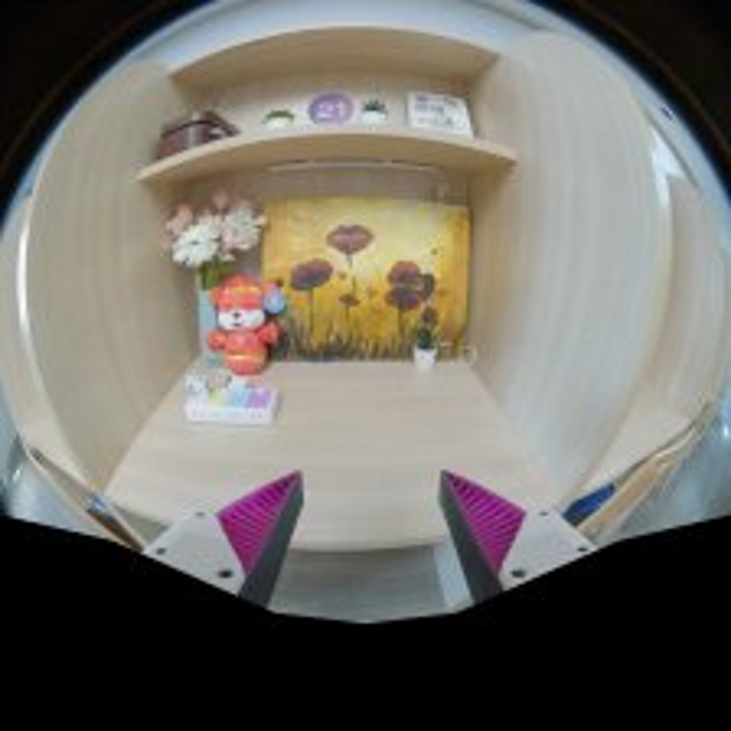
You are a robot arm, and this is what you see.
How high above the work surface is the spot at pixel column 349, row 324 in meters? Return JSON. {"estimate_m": 0.095}
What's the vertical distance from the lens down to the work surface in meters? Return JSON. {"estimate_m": 0.338}
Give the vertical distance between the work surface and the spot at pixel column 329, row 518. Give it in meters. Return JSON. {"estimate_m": 0.000}
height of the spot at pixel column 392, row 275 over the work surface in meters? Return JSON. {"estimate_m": 0.210}
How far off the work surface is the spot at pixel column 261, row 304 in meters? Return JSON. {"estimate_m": 0.160}
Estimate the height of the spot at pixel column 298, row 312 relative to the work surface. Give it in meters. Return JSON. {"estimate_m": 0.124}
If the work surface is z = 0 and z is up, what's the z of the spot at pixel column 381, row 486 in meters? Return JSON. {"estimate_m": 0.000}
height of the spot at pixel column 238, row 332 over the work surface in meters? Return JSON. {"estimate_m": 0.107}
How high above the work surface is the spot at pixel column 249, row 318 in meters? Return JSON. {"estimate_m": 0.140}
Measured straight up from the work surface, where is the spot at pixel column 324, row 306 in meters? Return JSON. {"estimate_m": 0.136}
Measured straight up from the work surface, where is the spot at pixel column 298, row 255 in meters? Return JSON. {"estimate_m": 0.259}
